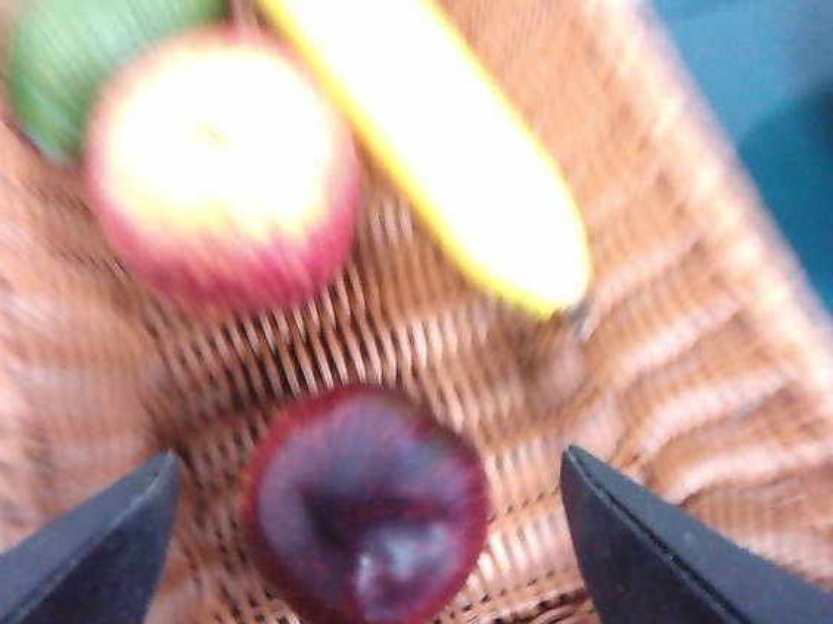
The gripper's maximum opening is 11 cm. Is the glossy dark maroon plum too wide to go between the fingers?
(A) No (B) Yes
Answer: A
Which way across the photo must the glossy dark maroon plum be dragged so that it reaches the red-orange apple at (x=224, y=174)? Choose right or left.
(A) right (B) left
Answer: B
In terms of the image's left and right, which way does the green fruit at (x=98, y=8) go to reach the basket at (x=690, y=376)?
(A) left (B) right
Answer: B
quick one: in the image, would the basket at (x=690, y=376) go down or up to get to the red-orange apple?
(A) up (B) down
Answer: A
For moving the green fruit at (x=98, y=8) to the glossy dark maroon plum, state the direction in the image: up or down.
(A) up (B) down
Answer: B
